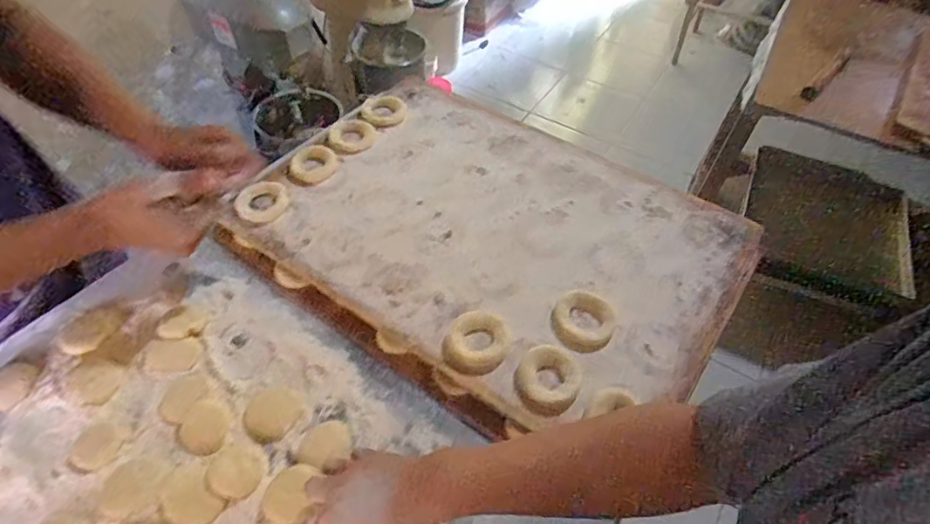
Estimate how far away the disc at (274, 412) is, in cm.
55.2
